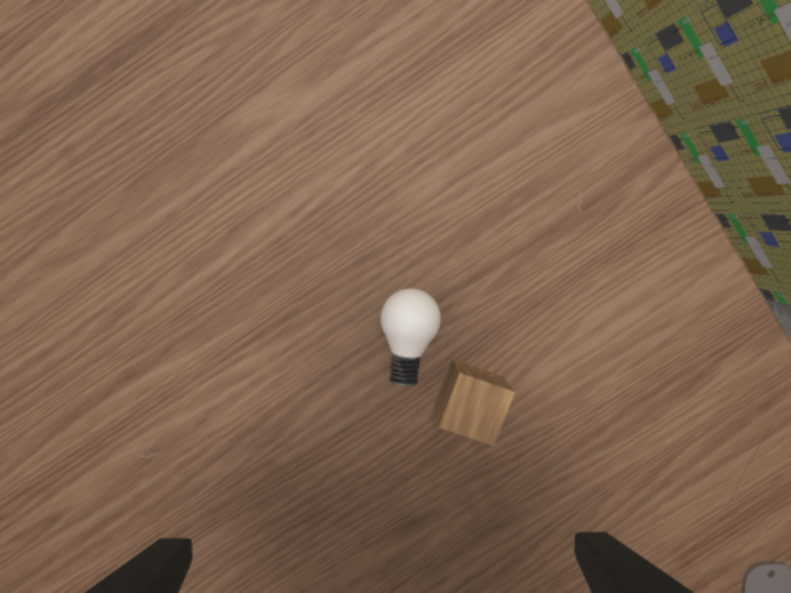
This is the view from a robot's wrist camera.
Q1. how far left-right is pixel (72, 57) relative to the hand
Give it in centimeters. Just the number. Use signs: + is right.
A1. -14.0

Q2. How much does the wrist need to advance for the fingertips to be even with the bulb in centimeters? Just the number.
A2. 14.9

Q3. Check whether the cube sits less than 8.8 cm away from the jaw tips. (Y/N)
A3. N

